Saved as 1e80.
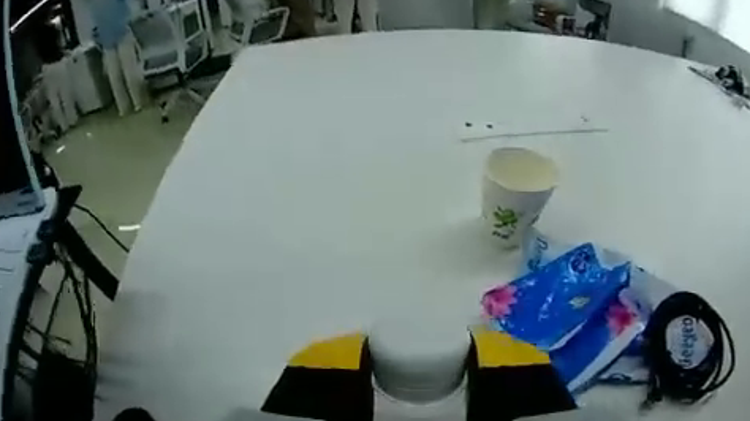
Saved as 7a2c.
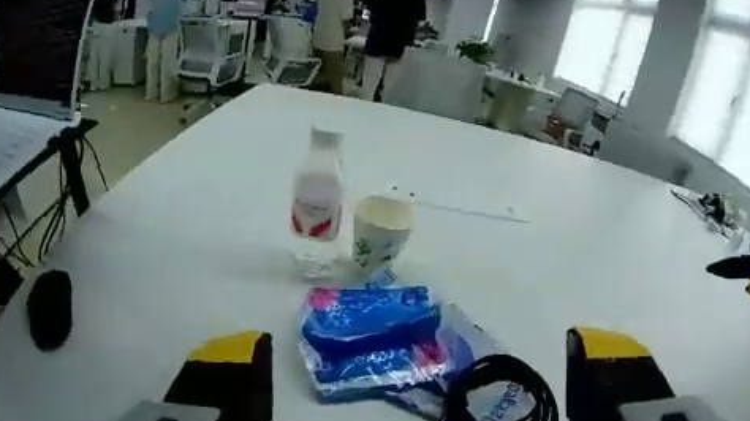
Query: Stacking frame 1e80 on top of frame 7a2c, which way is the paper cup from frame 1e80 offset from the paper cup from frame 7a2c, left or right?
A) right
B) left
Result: A)
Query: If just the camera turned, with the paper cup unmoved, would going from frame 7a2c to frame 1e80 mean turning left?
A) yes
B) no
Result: A)
